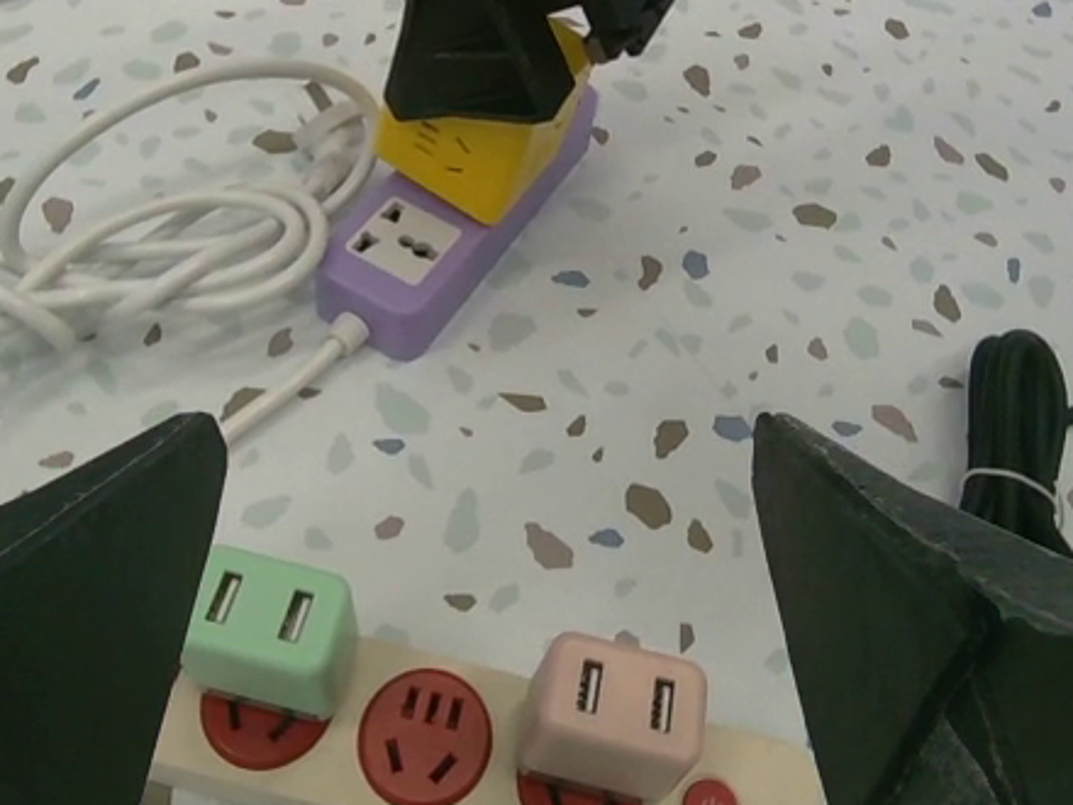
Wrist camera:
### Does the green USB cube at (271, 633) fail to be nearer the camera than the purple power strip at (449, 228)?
no

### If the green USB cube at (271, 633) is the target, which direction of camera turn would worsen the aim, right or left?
right

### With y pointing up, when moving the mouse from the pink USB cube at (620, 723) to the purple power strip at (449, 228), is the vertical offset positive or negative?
positive

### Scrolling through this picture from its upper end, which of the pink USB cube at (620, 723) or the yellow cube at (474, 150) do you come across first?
the yellow cube

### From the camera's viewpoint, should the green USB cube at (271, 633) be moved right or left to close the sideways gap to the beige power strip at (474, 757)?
right

